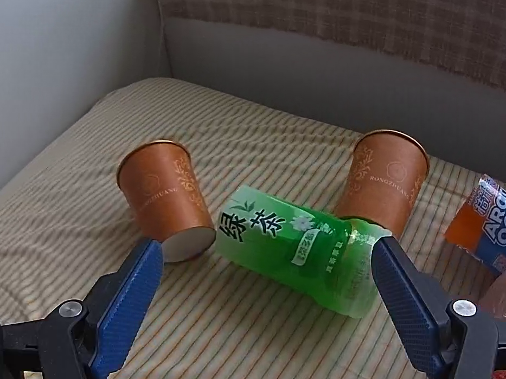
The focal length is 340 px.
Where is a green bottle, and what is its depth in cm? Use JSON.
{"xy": [317, 252], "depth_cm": 19.6}
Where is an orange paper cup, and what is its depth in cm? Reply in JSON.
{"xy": [158, 181], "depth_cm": 24.6}
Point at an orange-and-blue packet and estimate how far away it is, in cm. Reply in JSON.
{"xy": [492, 226], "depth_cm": 20.4}
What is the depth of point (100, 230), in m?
0.279
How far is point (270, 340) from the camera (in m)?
0.206
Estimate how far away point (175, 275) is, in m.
0.249
